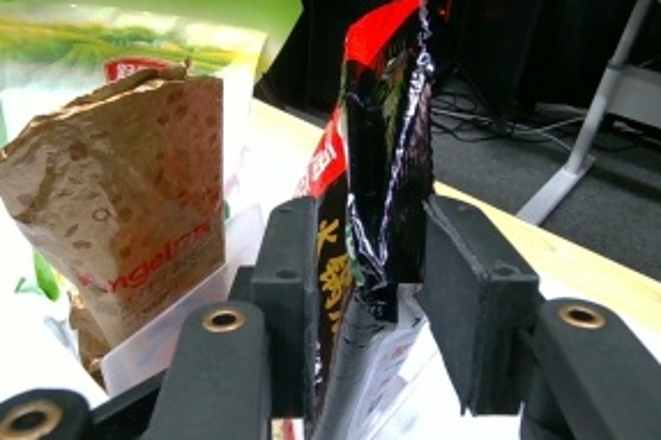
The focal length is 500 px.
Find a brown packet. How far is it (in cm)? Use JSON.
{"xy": [104, 173], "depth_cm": 17.6}
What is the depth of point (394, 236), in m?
0.10
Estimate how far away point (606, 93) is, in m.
1.43
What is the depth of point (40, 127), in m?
0.16
